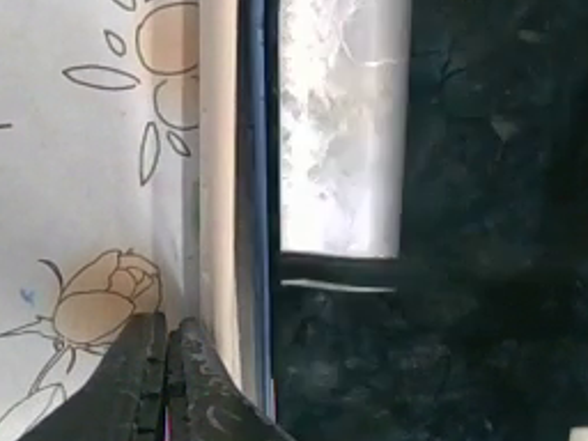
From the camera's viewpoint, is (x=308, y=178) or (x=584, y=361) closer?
(x=308, y=178)

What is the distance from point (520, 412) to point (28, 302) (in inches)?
3.54

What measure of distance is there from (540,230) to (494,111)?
23 millimetres

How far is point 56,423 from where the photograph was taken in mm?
94

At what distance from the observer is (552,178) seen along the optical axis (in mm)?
151

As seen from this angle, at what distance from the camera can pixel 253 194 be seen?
0.455 feet

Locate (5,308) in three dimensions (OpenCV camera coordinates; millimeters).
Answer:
(-46, 14, 139)

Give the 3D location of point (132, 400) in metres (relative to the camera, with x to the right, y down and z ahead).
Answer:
(-0.019, 0.021, 0.102)

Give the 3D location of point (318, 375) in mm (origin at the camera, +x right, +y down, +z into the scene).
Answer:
(4, 26, 153)

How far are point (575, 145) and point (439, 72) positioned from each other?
27mm

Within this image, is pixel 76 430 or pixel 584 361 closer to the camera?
pixel 76 430

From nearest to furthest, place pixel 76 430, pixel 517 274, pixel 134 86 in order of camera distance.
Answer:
pixel 76 430, pixel 134 86, pixel 517 274

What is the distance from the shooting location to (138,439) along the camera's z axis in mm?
92

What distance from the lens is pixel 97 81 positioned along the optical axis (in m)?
0.131

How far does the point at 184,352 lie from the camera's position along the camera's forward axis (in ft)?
0.403

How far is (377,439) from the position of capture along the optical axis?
0.528ft

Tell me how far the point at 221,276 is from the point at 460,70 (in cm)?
4.9

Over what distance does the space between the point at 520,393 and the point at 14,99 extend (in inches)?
4.02

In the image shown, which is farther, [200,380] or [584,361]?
[584,361]

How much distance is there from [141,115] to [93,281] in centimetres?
2.8

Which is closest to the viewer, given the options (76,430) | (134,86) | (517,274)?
(76,430)

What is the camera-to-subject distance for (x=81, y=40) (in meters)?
0.128

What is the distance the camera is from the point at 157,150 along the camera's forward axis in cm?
13.9
